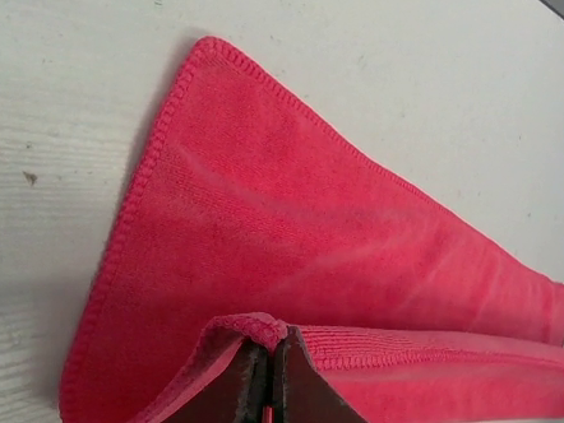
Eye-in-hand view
<question>Work out how far the point at x=320, y=293 is from the camera's viewpoint.</question>
<answer>271 millimetres</answer>
<question>Need to know if the point at x=19, y=280 is further from the camera than the point at x=531, y=201. (Y/N)</question>
<answer>N</answer>
<question>When you look at this photo, can you tell me which of the two, the point at x=26, y=419 or the point at x=489, y=14, is positioned farther away from the camera that took it?</question>
<answer>the point at x=489, y=14</answer>
<question>Does the point at x=26, y=226 appear closer to the camera than the point at x=503, y=265 in this picture? (Y/N)</question>
<answer>Y</answer>
<question>Calculate the distance from the point at x=503, y=265 to the point at x=320, y=293.</question>
<answer>242 millimetres</answer>
<question>What's the straight distance from the point at x=19, y=280 over to the point at x=26, y=419?</question>
<answer>51 millimetres</answer>
